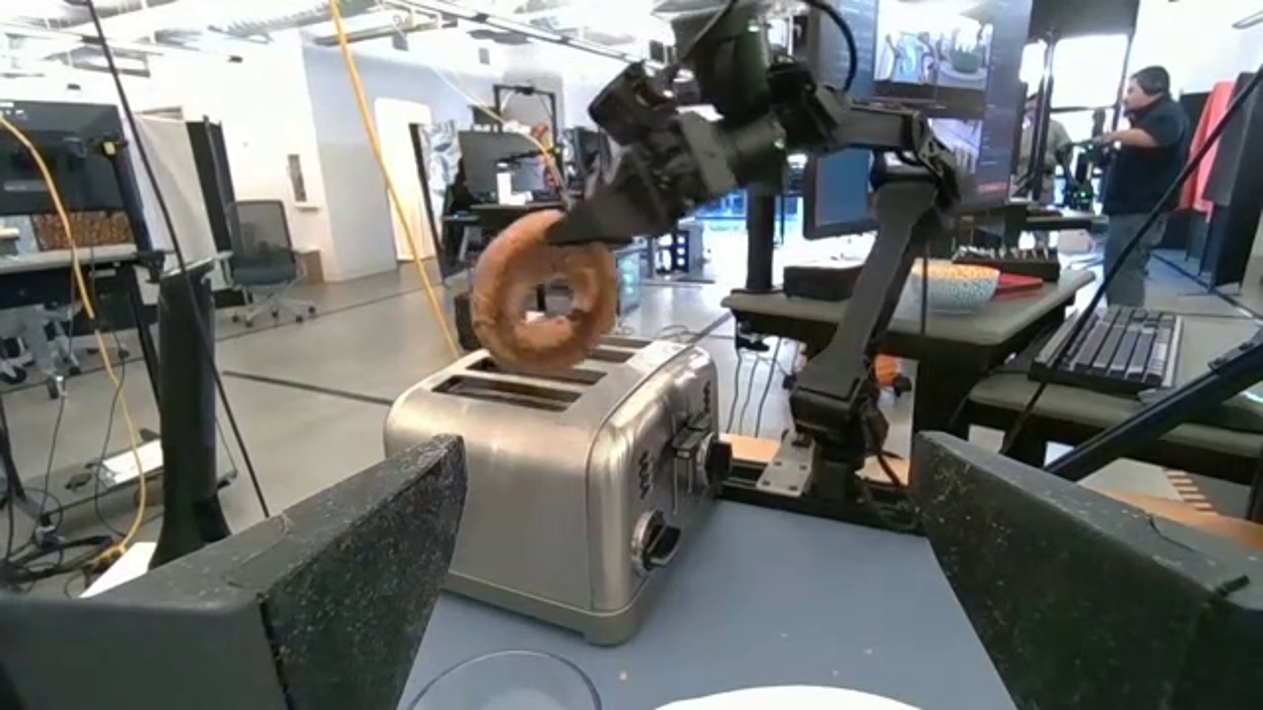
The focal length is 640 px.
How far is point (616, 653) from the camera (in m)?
0.539
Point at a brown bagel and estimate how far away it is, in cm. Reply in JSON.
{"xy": [541, 346], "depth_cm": 48.4}
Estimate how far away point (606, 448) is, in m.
0.513
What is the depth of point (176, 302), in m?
2.057
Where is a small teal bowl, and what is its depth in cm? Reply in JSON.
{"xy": [962, 284], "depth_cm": 99.9}
